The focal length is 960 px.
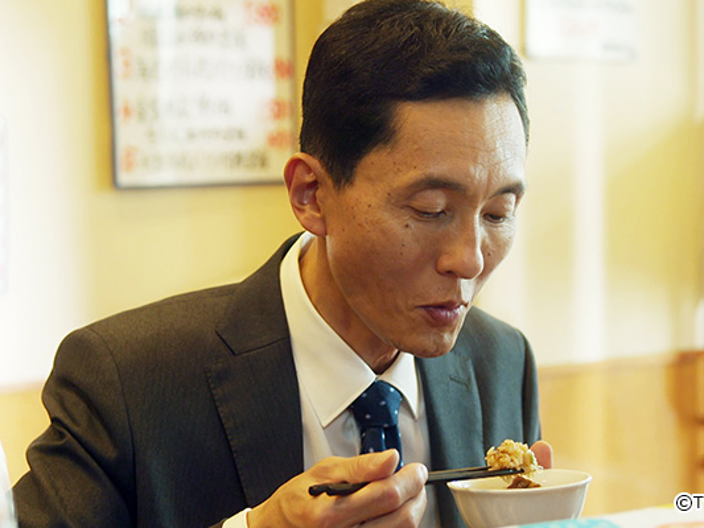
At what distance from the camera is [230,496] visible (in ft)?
4.76

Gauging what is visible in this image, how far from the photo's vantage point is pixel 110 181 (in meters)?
3.02

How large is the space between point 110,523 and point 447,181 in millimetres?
687

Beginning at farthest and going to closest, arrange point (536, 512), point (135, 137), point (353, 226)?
1. point (135, 137)
2. point (353, 226)
3. point (536, 512)

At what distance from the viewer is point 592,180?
126 inches

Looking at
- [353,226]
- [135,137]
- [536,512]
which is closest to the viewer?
[536,512]

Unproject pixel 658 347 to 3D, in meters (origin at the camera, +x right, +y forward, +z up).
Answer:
(1.09, 3.36, -0.30)

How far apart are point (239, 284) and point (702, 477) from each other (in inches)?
97.2

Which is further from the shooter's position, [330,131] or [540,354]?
[540,354]

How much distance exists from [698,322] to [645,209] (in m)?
0.47

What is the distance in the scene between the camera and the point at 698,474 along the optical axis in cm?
348

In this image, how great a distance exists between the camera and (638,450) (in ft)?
11.1

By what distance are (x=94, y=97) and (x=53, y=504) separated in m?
1.92

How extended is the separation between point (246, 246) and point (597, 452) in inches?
55.2

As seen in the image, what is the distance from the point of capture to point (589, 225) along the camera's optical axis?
322 centimetres

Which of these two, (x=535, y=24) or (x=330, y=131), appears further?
(x=535, y=24)

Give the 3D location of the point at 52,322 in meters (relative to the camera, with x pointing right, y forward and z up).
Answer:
(-0.92, 2.95, -0.18)

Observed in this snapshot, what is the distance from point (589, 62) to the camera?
3.16 meters

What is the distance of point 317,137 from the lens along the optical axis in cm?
140

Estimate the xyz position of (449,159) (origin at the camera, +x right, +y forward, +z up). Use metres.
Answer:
(0.13, 1.27, 0.14)

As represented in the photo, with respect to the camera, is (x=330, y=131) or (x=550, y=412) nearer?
(x=330, y=131)

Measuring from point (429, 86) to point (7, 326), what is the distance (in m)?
2.02

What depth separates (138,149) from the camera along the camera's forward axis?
304cm
